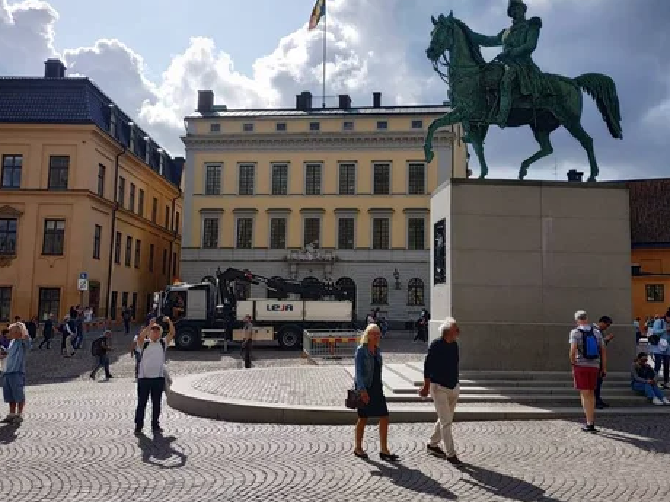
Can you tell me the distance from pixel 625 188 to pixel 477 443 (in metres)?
7.34

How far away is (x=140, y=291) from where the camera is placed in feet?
163

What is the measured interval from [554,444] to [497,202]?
19.1ft

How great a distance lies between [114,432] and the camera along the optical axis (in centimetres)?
1009

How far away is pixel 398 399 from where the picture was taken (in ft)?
38.1

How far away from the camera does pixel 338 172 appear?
48008 mm

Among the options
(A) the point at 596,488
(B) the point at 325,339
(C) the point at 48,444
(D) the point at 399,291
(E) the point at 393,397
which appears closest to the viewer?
(A) the point at 596,488

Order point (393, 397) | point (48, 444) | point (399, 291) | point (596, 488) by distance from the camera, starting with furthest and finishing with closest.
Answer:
point (399, 291) → point (393, 397) → point (48, 444) → point (596, 488)

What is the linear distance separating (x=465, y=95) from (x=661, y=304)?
3788cm

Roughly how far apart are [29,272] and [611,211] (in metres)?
34.1

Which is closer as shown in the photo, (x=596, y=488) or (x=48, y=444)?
(x=596, y=488)

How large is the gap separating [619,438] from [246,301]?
881 inches

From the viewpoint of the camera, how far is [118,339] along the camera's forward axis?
109 ft

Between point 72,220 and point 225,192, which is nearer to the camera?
point 72,220

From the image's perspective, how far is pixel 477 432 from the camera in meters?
9.55

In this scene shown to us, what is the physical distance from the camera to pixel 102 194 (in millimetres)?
42216

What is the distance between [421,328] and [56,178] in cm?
2295

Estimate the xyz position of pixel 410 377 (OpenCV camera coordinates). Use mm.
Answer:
(1475, 2482, 13347)

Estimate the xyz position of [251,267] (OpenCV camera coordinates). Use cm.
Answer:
(-588, 111, 4798)

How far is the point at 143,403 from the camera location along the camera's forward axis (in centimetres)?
1003

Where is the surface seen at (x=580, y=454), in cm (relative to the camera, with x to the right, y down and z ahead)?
(294, 244, 811)

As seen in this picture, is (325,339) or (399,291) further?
(399,291)

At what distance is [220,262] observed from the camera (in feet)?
159
